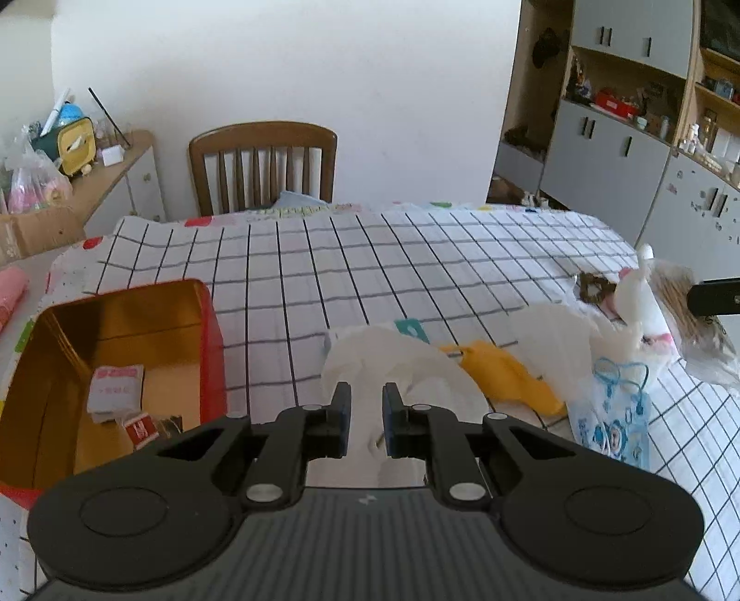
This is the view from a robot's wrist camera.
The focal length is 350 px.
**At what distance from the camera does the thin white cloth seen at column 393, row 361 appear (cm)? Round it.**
25 centimetres

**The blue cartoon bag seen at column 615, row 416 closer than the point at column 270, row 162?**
yes

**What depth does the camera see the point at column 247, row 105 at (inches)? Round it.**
35 inches

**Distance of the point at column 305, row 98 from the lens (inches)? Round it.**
37 inches

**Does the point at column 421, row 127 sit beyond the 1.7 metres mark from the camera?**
no

